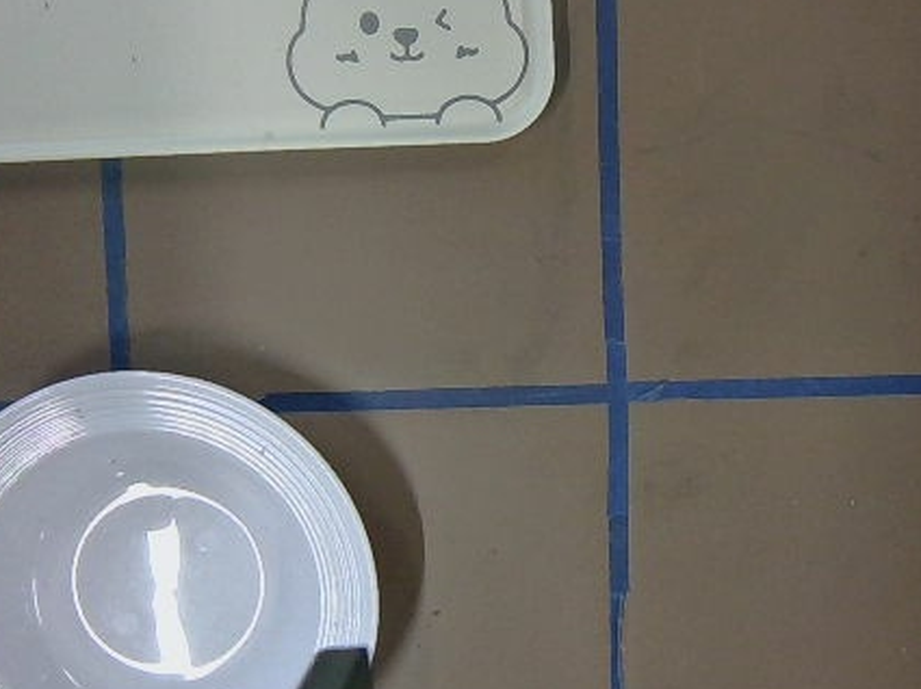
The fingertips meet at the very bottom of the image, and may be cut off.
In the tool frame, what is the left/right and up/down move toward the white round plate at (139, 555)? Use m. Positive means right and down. [-0.242, 0.107]
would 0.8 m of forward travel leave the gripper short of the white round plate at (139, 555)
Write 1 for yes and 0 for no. 0
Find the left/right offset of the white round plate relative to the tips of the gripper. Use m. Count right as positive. -0.242
